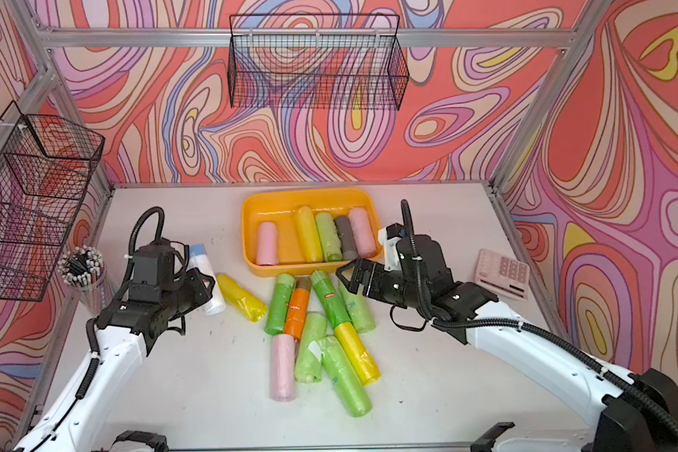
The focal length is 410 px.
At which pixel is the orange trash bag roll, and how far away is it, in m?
(294, 325), 0.919 m
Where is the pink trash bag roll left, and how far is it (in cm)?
(283, 347), 86.8 cm
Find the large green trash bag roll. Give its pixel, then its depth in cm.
(350, 391), 81.4 cm
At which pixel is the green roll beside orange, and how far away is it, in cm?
(281, 299), 94.8 cm
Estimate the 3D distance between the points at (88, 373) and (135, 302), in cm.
15.6
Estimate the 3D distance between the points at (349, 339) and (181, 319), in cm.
36.8
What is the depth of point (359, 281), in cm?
73.8
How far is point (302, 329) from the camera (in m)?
0.90
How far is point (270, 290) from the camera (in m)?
0.99
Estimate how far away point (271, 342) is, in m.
0.91
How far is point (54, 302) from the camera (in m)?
0.99
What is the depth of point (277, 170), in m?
1.23
